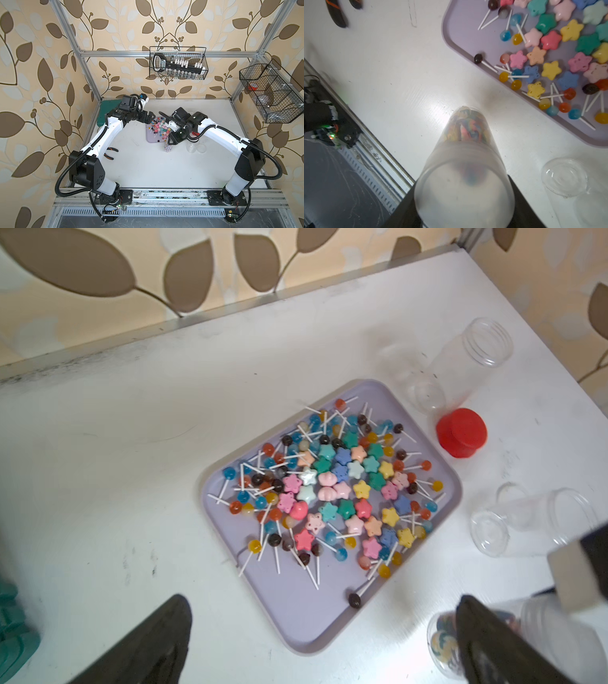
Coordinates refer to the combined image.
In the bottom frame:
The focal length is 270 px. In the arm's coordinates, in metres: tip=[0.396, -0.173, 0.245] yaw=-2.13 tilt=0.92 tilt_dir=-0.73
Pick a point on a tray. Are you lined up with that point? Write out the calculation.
Tray: at (307, 617)
Going straight down, the gripper lands at: (278, 596)
Gap right in the image ≈ 0.033 m
Gap up in the image ≈ -0.019 m
Image right, in the arm's axes = (cos(yaw), sin(yaw)) = (cos(-2.13), sin(-2.13)) = (-0.531, -0.848)
Image up, in the arm's axes = (-sin(yaw), cos(yaw)) = (0.848, -0.531)
Move = gap right × image right + gap up × image up = 0.033 × (-0.531, -0.848) + (-0.019) × (0.848, -0.531) = (-0.034, -0.018) m
Goal = tip + move = (0.396, -0.173) + (-0.034, -0.018) = (0.362, -0.191) m
Length of the move = √((-0.034)² + (-0.018)²) = 0.038 m
Lined up (within 0.02 m)? 0.038 ≥ 0.02, so no
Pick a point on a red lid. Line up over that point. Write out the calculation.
Red lid: at (461, 431)
Going straight down, the gripper lands at: (278, 596)
Gap right in the image ≈ 0.256 m
Gap up in the image ≈ 0.209 m
Image right, in the arm's axes = (cos(yaw), sin(yaw)) = (cos(-2.13), sin(-2.13)) = (-0.531, -0.848)
Image up, in the arm's axes = (-sin(yaw), cos(yaw)) = (0.848, -0.531)
Move = gap right × image right + gap up × image up = 0.256 × (-0.531, -0.848) + 0.209 × (0.848, -0.531) = (0.041, -0.328) m
Goal = tip + move = (0.396, -0.173) + (0.041, -0.328) = (0.437, -0.501) m
Length of the move = √(0.041² + (-0.328)²) = 0.331 m
Lined up to begin with (within 0.02 m)? 0.331 ≥ 0.02, so no
